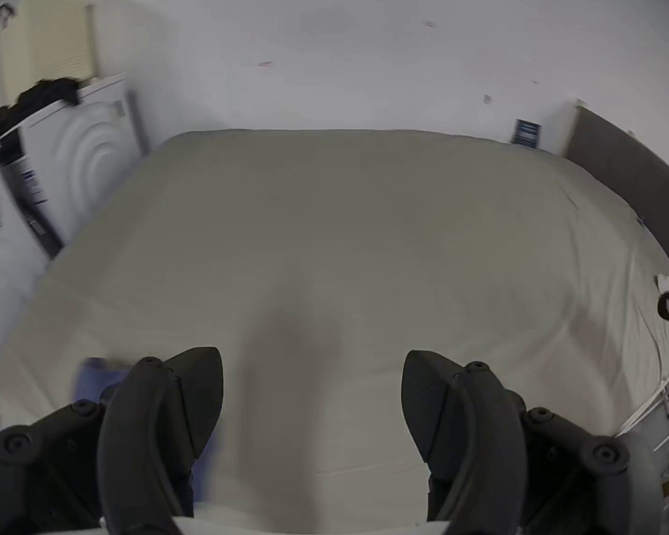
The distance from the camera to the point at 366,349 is 0.326 meters.
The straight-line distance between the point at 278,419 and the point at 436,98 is 1.190 meters.
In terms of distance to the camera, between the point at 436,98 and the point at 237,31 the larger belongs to the point at 436,98.
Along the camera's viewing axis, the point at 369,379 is 0.299 meters out.
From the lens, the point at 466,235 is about 0.487 meters away.
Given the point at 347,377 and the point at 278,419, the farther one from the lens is the point at 347,377.
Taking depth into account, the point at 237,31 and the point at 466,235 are 1.041 meters apart.
